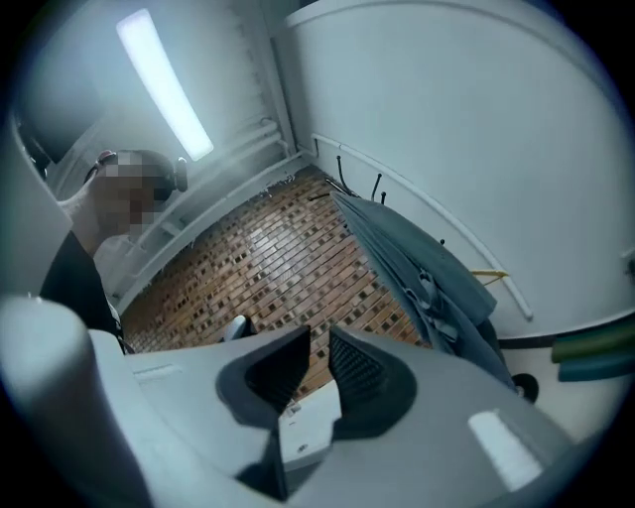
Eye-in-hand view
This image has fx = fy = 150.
How far back is pixel (231, 171) relative to the coat rack seen at (423, 224), as seen by the camera?
A) 583 mm B) 1874 mm C) 1045 mm D) 3360 mm
Answer: A
Please tell me the depth of pixel (298, 317) as seen from the camera.
A) 3471 mm B) 891 mm C) 452 mm D) 1759 mm
Answer: B
How much distance lies between pixel (366, 171) and the coat rack seen at (423, 224), point to point?
A) 543 mm B) 266 mm C) 130 mm
Answer: A
How far away does pixel (366, 171) sit from the point where this was shot?
A) 454 mm B) 983 mm
Answer: B
Which of the two, pixel (432, 206) or pixel (262, 294), is further from the camera?
A) pixel (262, 294) B) pixel (432, 206)
Answer: A
Estimate how far from the lens pixel (290, 277) is.
A) 536 mm B) 287 mm C) 154 mm D) 1001 mm
Answer: D
Next, the distance between pixel (298, 317) and pixel (318, 244).
A) 60 mm B) 122 mm C) 252 mm D) 517 mm
Answer: D
Compute the depth of pixel (318, 244) in camera coordinates.
A) 3163 mm B) 1084 mm C) 1549 mm D) 2214 mm
Answer: B
